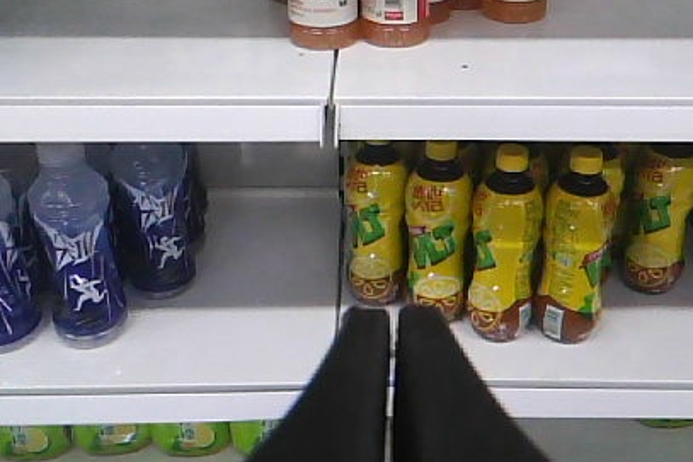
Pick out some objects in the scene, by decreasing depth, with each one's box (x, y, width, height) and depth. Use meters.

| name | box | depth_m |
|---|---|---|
| green bottle | [152, 423, 80, 34] | 1.026 |
| green bottle | [72, 424, 80, 31] | 1.025 |
| blue bottle | [111, 143, 85, 155] | 0.849 |
| yellow bottle | [344, 141, 63, 164] | 0.830 |
| yellow bottle | [405, 141, 68, 180] | 0.802 |
| yellow bottle | [468, 143, 75, 200] | 0.781 |
| yellow bottle | [536, 145, 75, 198] | 0.779 |
| blue bottle | [29, 143, 97, 205] | 0.771 |

